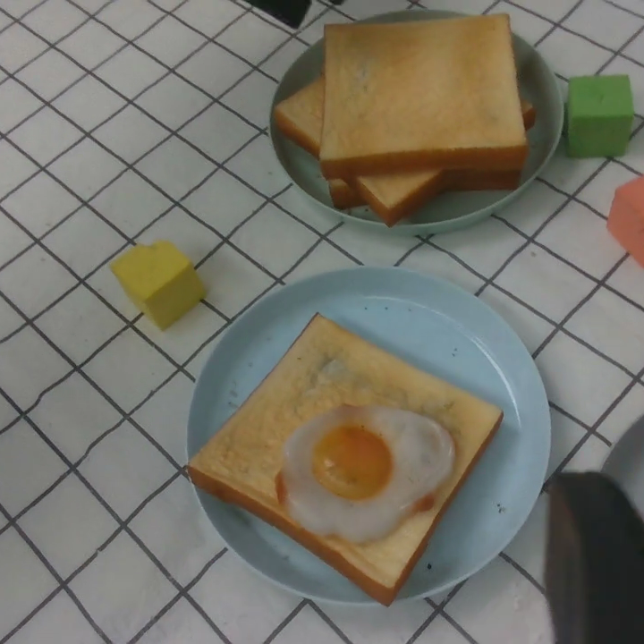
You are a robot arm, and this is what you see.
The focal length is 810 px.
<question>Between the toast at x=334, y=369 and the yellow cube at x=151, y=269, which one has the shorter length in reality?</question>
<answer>The yellow cube.</answer>
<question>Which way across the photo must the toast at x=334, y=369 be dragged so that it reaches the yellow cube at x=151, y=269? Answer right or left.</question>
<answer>Left.</answer>
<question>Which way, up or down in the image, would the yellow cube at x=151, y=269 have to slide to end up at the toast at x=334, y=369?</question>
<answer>Down.</answer>
